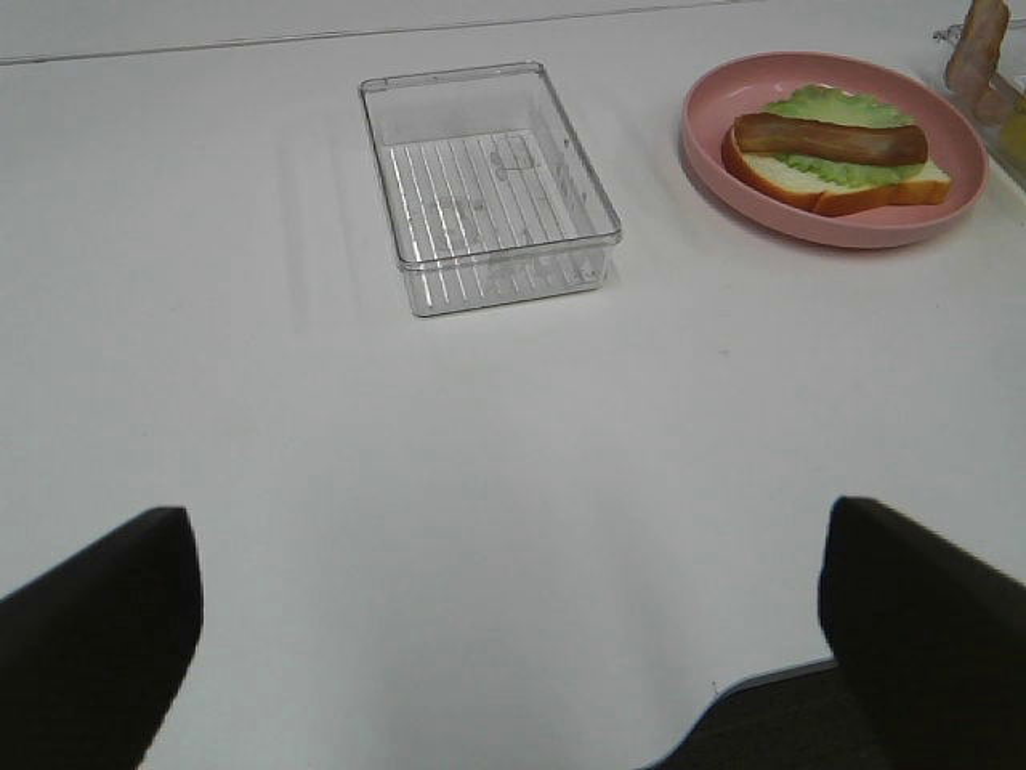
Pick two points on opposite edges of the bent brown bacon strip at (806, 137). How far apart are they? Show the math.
True size ≈ 12.8 cm
Endpoints: (735, 131), (927, 148)
Size in the image = sqrt((927 - 735)^2 + (148 - 131)^2) = 193 px
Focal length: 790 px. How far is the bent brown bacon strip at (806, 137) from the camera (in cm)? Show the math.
Depth = focal length * true size / size in the image = 790 * 12.8 / 193 = 52.4 cm
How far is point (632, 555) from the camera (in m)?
0.381
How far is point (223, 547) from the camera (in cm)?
37.8
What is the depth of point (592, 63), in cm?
66.5
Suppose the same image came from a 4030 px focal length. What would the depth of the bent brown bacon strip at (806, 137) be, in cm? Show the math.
Depth = focal length * true size / size in the image = 4030 * 12.8 / 193 = 267.3 cm
